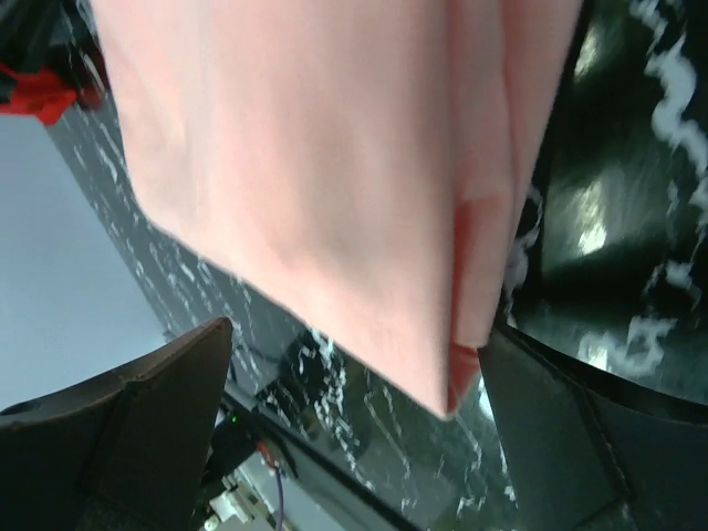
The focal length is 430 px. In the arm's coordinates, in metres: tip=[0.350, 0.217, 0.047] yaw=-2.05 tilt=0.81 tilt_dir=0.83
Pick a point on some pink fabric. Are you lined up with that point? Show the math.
Pink fabric: at (337, 149)
Spot straight below the gripper: (361, 320)
Gap right in the image ≈ -0.009 m
Gap up in the image ≈ 0.060 m
Image right, in the arm's axes = (cos(yaw), sin(yaw)) = (cos(-2.05), sin(-2.05)) = (-0.461, -0.887)
Image up, in the arm's axes = (-sin(yaw), cos(yaw)) = (0.887, -0.461)
Move = gap right × image right + gap up × image up = -0.009 × (-0.461, -0.887) + 0.060 × (0.887, -0.461) = (0.057, -0.020) m
Target = tip + move = (0.350, 0.217) + (0.057, -0.020) = (0.407, 0.197) m
Distance to move = √(0.057² + (-0.020)²) = 0.060 m
Lined up (within 0.02 m)? 0.060 ≥ 0.02, so no
